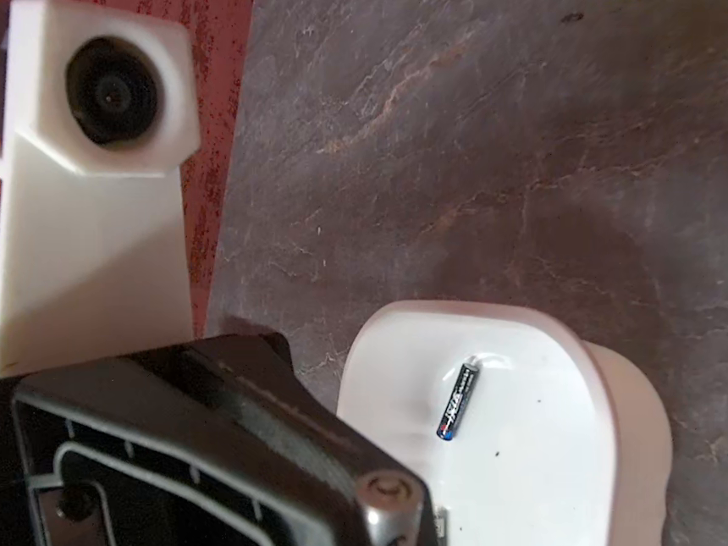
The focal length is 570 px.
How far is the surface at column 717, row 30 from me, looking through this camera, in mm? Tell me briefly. The distance from the camera to the surface at column 717, row 30 is 237 mm.
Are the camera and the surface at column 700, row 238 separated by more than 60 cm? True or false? False.
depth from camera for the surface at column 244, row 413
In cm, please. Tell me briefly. The range from the camera to the surface at column 244, row 413 is 11.8 cm.
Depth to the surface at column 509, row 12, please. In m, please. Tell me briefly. In this image, the depth of the surface at column 509, row 12 is roughly 0.337 m.
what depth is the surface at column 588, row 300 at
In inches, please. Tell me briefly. The distance between the lens and the surface at column 588, row 300 is 10.4 in.
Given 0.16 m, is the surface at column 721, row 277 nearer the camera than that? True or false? False.
